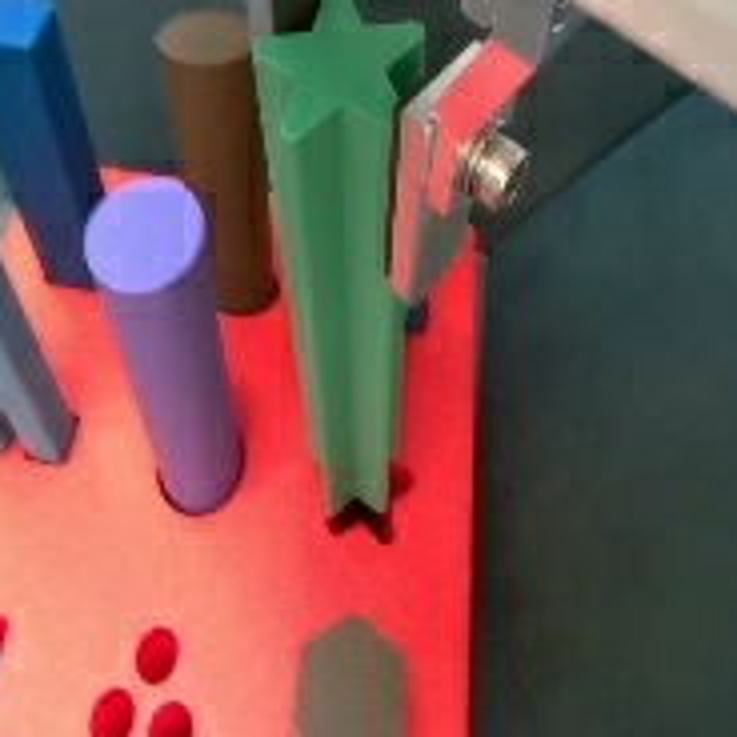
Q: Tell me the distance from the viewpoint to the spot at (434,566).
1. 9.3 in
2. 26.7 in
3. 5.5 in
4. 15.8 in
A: 1
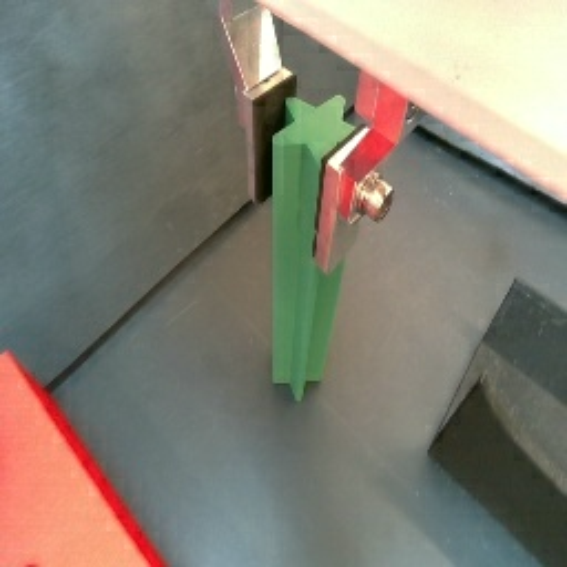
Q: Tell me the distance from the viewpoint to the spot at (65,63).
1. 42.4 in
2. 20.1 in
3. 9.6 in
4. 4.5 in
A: 3
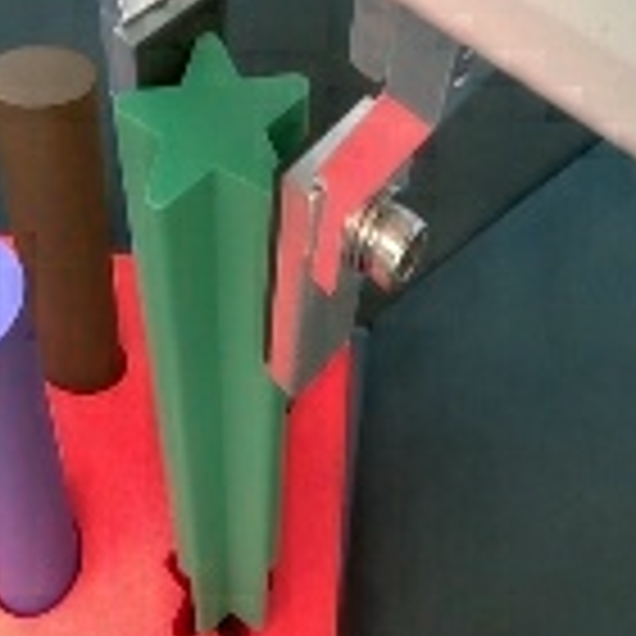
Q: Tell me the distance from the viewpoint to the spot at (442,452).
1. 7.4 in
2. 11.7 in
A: 2
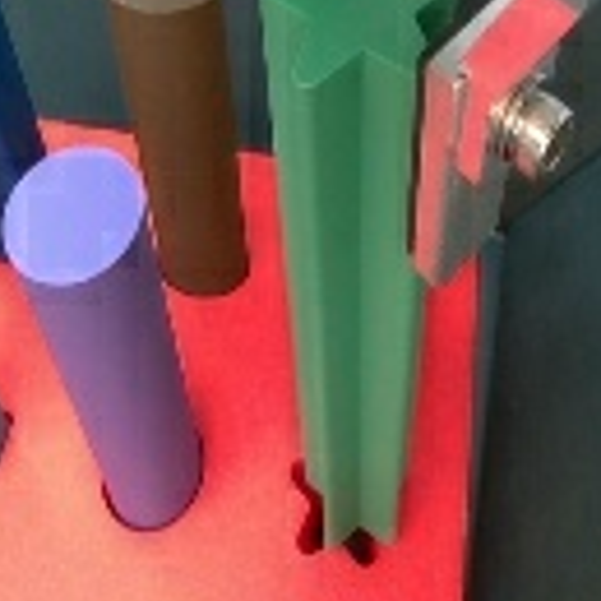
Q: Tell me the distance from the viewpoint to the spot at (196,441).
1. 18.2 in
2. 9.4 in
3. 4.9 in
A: 2
